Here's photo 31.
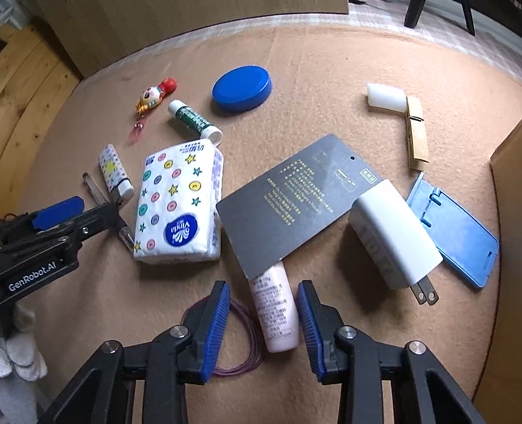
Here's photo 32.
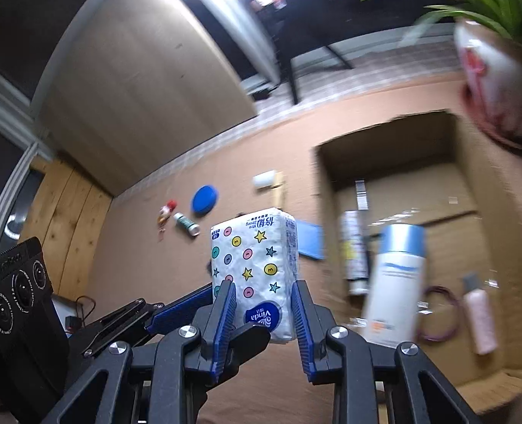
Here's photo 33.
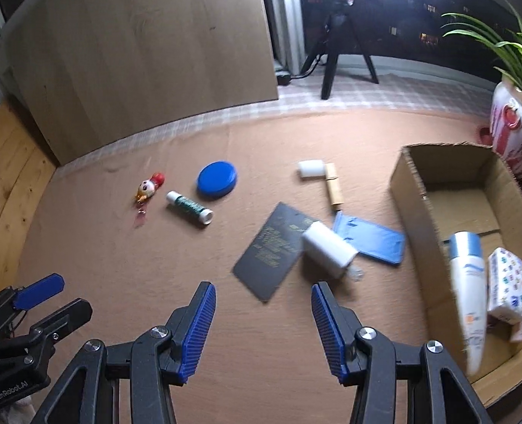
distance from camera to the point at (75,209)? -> approx. 12.9 inches
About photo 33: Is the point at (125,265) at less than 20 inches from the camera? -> yes
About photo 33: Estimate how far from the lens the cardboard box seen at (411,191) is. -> approx. 7.5 inches
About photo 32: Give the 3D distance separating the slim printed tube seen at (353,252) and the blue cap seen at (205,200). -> approx. 9.8 inches
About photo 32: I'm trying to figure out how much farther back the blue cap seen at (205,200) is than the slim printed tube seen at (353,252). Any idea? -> approx. 6.7 inches
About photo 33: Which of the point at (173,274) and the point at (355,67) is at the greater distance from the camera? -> the point at (355,67)
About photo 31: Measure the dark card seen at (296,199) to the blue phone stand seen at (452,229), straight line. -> approx. 3.9 inches
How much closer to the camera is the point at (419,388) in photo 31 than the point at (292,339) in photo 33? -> 5.6 inches
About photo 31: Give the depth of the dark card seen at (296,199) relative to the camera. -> approx. 5.2 inches
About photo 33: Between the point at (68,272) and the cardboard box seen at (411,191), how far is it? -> approx. 17.8 inches
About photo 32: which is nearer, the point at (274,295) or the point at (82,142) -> the point at (274,295)
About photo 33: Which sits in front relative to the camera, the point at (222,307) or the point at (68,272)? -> the point at (222,307)
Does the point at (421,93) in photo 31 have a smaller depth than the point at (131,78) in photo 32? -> yes
